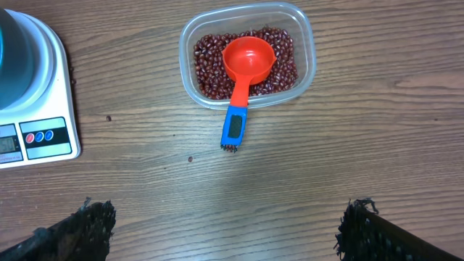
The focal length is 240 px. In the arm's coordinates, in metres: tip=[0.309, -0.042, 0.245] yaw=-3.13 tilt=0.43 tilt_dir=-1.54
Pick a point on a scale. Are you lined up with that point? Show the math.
Scale: at (39, 140)
Where the gripper would land: (232, 153)
Gap right in the picture ≈ -0.281 m
Gap up in the picture ≈ 0.017 m
Picture right, in the arm's axes = (cos(yaw), sin(yaw)) = (cos(-3.13), sin(-3.13)) = (-1.000, -0.012)
Picture up, in the arm's axes = (-sin(yaw), cos(yaw)) = (0.012, -1.000)
Move = gap right × picture right + gap up × picture up = -0.281 × (-1.000, -0.012) + 0.017 × (0.012, -1.000) = (0.281, -0.014) m
Target = tip + move = (0.309, -0.042) + (0.281, -0.014) = (0.590, -0.056) m
Length of the move = √(0.281² + (-0.014)²) = 0.281 m
Lined up (within 0.02 m)? 0.281 ≥ 0.02, so no
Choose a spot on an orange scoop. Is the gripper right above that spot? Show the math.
Orange scoop: at (249, 56)
Where the gripper would land: (232, 153)
Gap right in the picture ≈ 0.022 m
Gap up in the picture ≈ 0.133 m
Picture right, in the arm's axes = (cos(yaw), sin(yaw)) = (cos(-3.13), sin(-3.13)) = (-1.000, -0.012)
Picture up, in the arm's axes = (-sin(yaw), cos(yaw)) = (0.012, -1.000)
Move = gap right × picture right + gap up × picture up = 0.022 × (-1.000, -0.012) + 0.133 × (0.012, -1.000) = (-0.020, -0.133) m
Target = tip + move = (0.309, -0.042) + (-0.020, -0.133) = (0.289, -0.175) m
Length of the move = √((-0.020)² + (-0.133)²) = 0.134 m
Lined up (within 0.02 m)? 0.134 ≥ 0.02, so no
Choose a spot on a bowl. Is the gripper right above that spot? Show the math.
Bowl: at (234, 19)
Where the gripper would land: (232, 153)
Gap right in the picture ≈ 0.002 m
Gap up in the picture ≈ 0.171 m
Picture right, in the arm's axes = (cos(yaw), sin(yaw)) = (cos(-3.13), sin(-3.13)) = (-1.000, -0.012)
Picture up, in the arm's axes = (-sin(yaw), cos(yaw)) = (0.012, -1.000)
Move = gap right × picture right + gap up × picture up = 0.002 × (-1.000, -0.012) + 0.171 × (0.012, -1.000) = (0.000, -0.171) m
Target = tip + move = (0.309, -0.042) + (0.000, -0.171) = (0.309, -0.213) m
Length of the move = √(0.000² + (-0.171)²) = 0.171 m
Lined up (within 0.02 m)? 0.171 ≥ 0.02, so no
